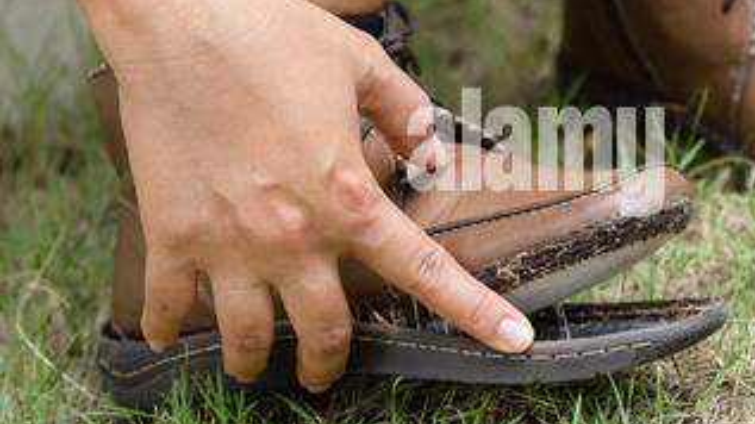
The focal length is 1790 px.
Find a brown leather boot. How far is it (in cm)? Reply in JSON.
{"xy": [477, 237], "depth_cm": 79.1}
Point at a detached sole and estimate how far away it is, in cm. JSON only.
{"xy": [432, 353], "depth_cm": 78.3}
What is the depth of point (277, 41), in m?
0.71
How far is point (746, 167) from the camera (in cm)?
99.7
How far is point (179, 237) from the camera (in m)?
0.73
